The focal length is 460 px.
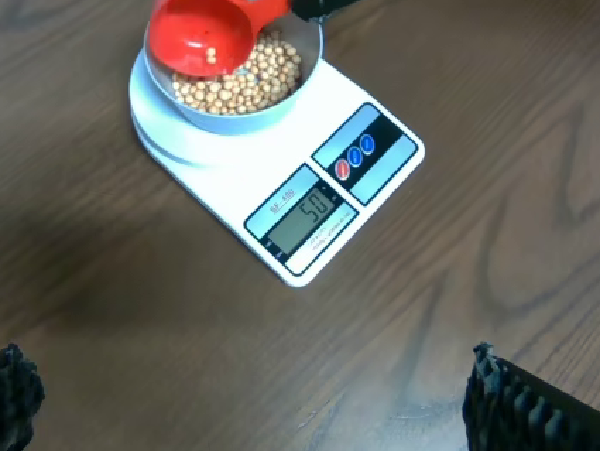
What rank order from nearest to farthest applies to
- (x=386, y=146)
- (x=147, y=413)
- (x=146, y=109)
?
(x=147, y=413) → (x=146, y=109) → (x=386, y=146)

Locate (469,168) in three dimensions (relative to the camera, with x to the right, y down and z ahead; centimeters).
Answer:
(13.3, -4.5, 37.8)

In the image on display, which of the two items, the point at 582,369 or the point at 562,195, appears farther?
the point at 562,195

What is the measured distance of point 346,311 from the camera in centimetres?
33.4

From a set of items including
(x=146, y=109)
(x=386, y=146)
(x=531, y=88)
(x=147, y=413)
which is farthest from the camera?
(x=531, y=88)

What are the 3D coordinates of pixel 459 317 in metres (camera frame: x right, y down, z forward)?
(0.112, 0.065, 0.339)

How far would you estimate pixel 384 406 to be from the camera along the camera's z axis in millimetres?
316

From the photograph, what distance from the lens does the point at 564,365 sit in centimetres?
33.5

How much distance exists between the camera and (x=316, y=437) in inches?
12.05

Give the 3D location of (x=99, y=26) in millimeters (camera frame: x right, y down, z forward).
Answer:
(-184, -183, 400)

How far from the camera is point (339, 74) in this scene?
1.215ft

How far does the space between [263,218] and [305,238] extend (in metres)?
0.033

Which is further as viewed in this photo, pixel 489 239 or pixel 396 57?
pixel 396 57

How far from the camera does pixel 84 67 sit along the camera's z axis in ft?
1.263

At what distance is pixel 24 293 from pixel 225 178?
0.561 feet

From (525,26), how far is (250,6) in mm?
291

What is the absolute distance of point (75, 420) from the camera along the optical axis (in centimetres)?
29.6

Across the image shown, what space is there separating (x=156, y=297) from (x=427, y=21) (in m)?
0.337

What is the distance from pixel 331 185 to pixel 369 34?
0.534 ft

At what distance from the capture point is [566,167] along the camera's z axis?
385 mm

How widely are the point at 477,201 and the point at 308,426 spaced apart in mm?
210

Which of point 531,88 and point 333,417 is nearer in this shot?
point 333,417

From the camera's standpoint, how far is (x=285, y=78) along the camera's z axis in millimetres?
333
